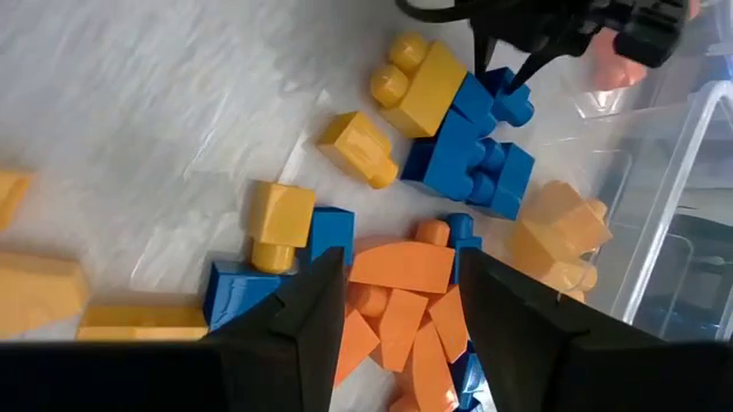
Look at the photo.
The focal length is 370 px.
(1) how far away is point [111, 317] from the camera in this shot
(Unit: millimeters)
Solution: 203
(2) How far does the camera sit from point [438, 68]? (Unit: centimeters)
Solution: 28.3
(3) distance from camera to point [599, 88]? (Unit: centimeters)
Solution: 43.3
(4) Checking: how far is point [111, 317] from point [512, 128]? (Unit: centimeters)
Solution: 36.6
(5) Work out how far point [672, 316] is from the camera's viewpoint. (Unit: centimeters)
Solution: 35.4
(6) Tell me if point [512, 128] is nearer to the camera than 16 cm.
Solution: nope
